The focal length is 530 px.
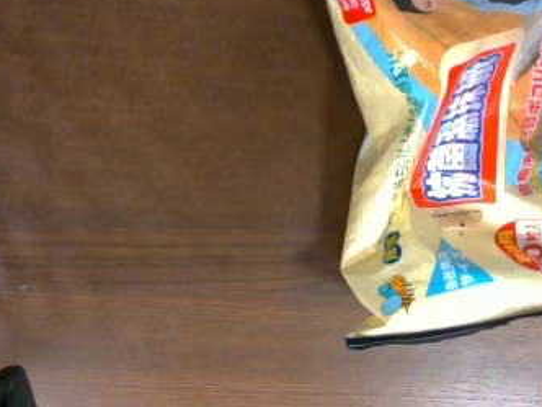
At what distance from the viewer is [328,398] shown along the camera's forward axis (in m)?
0.307

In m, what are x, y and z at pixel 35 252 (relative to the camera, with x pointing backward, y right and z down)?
(-0.287, -0.125, 0.026)

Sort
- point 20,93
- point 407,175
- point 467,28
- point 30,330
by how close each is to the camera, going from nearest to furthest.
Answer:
point 467,28 → point 407,175 → point 20,93 → point 30,330

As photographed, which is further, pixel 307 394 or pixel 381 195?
pixel 307 394

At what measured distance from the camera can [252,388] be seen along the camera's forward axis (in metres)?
0.305

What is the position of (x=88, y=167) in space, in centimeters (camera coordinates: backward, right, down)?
(-27.8, -9.3, -1.9)

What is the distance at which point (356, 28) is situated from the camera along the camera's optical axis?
22.5cm

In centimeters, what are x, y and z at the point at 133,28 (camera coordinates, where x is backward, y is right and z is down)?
(-26.5, -6.8, -8.6)

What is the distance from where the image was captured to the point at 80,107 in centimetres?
27.2

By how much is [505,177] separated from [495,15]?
0.249 ft

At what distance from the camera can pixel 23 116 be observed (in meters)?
0.273

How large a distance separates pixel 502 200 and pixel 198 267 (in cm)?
16.0

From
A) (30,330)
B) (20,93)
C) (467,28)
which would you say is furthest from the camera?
(30,330)

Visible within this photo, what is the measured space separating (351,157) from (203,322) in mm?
122

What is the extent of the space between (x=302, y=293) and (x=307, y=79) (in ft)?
0.378

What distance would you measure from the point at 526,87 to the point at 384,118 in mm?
69

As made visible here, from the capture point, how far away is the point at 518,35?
22.1cm

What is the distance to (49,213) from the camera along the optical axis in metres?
0.283

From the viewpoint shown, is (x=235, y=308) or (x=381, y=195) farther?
(x=235, y=308)

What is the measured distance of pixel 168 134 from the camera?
0.275 meters

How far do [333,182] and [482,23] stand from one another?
0.106 meters

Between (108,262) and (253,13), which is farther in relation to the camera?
(108,262)

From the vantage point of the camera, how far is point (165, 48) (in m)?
0.267
